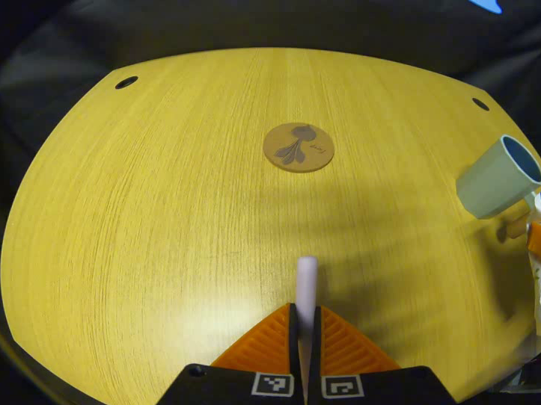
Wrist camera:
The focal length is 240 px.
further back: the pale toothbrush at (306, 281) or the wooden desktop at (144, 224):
the wooden desktop
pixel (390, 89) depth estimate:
33.2 cm
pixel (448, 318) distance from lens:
15.3 cm
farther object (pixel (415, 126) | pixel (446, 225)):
pixel (415, 126)
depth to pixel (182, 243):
20.0 cm
